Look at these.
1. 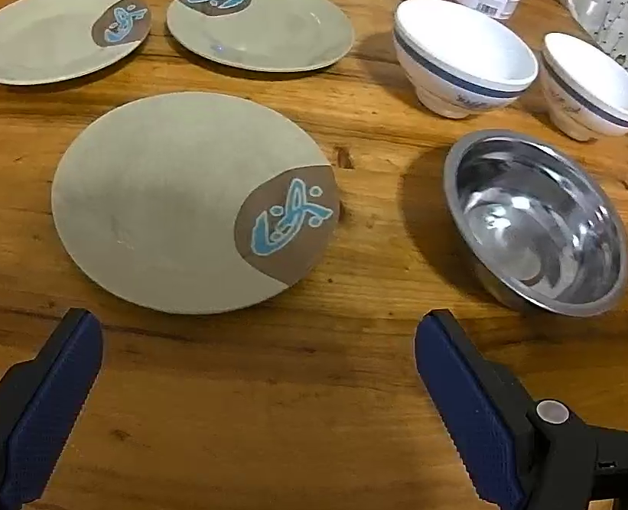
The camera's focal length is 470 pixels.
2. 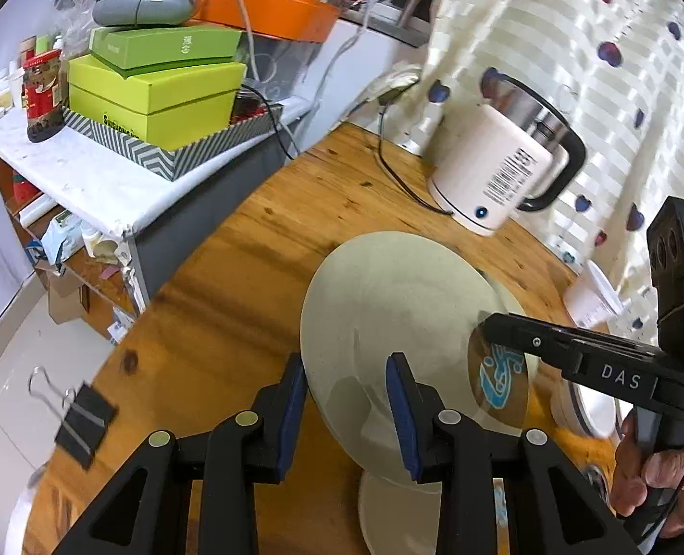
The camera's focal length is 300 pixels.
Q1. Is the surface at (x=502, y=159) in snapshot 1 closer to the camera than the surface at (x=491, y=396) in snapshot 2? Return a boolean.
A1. false

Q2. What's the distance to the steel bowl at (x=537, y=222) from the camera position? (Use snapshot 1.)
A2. 28.2 cm

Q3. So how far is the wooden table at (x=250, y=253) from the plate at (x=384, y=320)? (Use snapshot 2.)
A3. 14.2 cm

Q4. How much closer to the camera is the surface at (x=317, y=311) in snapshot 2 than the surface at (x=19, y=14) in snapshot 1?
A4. 16.1 cm

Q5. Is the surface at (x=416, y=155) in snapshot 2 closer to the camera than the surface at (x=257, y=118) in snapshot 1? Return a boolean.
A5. false

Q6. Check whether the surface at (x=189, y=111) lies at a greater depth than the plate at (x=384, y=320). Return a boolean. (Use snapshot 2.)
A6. true

